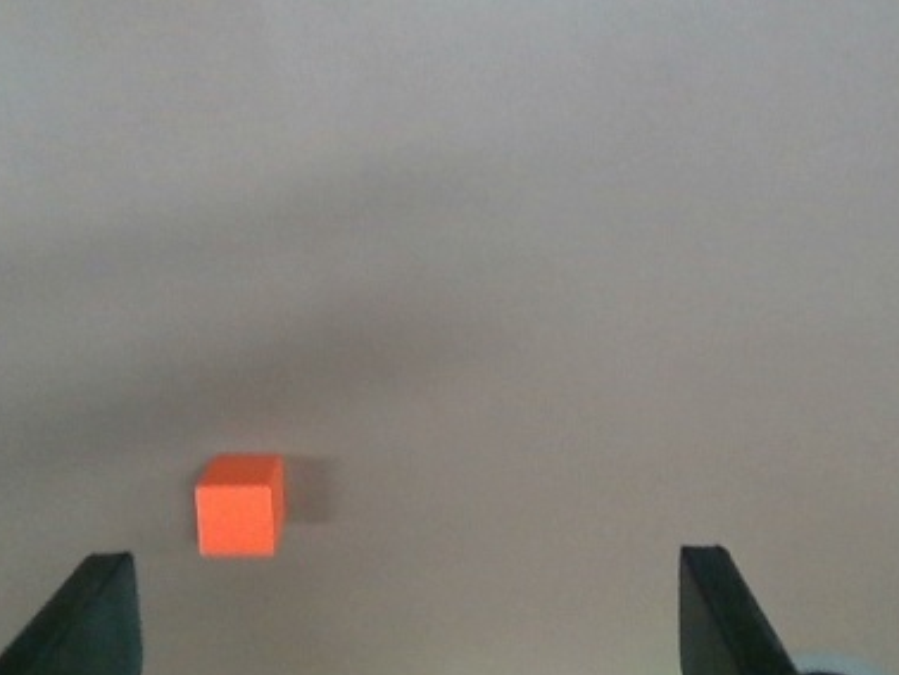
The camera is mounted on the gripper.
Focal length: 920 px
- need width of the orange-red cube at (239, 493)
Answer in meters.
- 0.057 meters
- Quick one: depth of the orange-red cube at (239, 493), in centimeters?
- 60.1 centimeters
